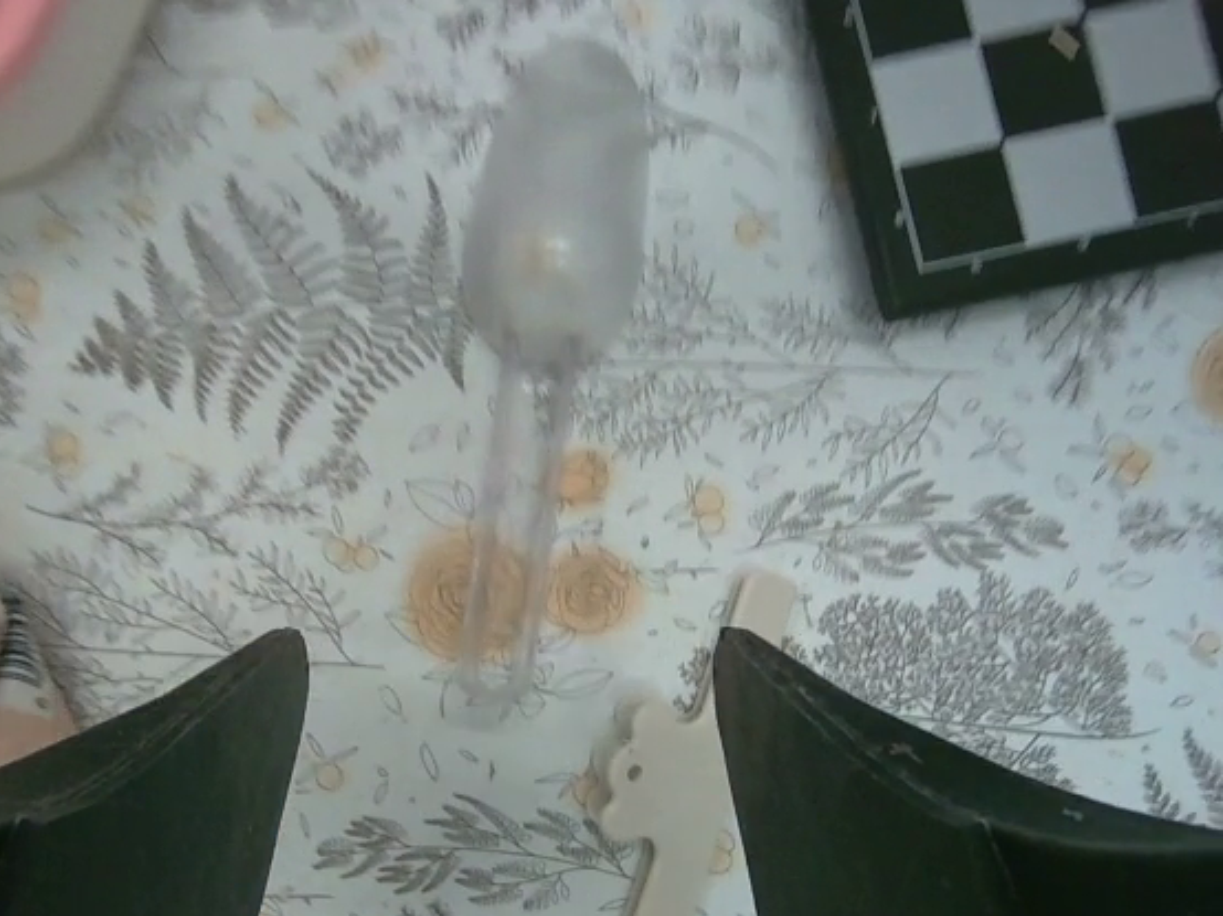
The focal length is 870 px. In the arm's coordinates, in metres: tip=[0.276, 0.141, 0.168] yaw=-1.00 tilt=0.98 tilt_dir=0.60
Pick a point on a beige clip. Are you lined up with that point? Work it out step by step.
Beige clip: pixel (674, 872)
Going straight down, the gripper lands at: (535, 641)
Error right in the picture ≈ 0.046 m
Error up in the picture ≈ -0.075 m
Picture right, in the arm's axes = (cos(yaw), sin(yaw)) = (cos(-1.00), sin(-1.00)) = (0.540, -0.841)
Picture up, in the arm's axes = (-sin(yaw), cos(yaw)) = (0.841, 0.540)
Move = error right × picture right + error up × picture up = 0.046 × (0.540, -0.841) + (-0.075) × (0.841, 0.540) = (-0.038, -0.079) m
Goal = tip + move = (0.276, 0.141) + (-0.038, -0.079) = (0.238, 0.062) m
Length of the move = √((-0.038)² + (-0.079)²) = 0.088 m
Lined up (within 0.02 m)? 0.088 ≥ 0.02, so no
